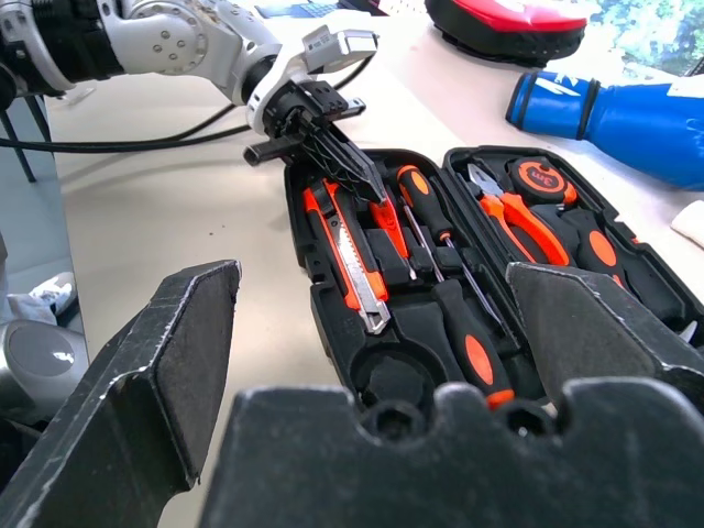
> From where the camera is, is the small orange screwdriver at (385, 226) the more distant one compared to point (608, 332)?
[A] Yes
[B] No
[A]
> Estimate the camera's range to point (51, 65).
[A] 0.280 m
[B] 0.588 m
[A]
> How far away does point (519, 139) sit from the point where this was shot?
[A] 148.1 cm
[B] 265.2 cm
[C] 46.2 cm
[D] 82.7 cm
[C]
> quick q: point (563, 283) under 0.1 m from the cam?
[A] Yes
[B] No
[A]
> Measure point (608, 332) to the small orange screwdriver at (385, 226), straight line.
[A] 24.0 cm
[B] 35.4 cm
[A]
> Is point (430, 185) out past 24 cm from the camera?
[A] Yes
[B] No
[A]
